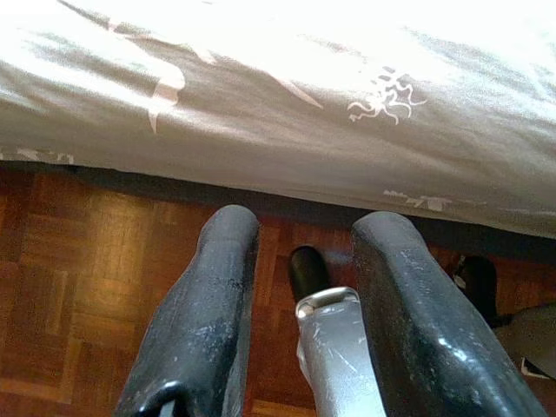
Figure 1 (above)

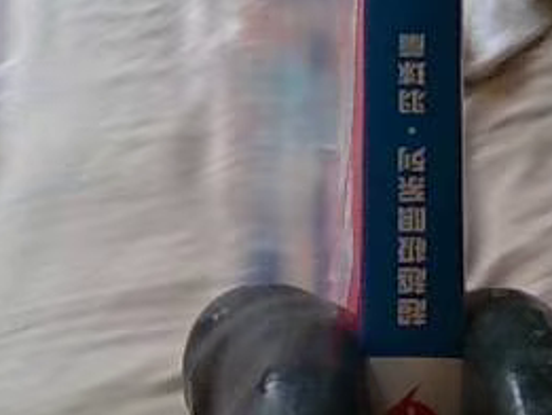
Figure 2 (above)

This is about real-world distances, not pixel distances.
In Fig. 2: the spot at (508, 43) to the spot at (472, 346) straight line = 53.1 centimetres
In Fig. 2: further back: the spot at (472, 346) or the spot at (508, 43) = the spot at (508, 43)
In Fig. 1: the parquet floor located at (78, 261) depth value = 70.7 centimetres
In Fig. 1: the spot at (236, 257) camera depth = 7.3 centimetres
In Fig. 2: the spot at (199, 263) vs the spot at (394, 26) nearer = the spot at (394, 26)
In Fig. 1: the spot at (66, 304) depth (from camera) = 70.4 centimetres
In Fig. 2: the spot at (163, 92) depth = 62.9 centimetres
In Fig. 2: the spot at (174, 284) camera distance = 49.6 centimetres
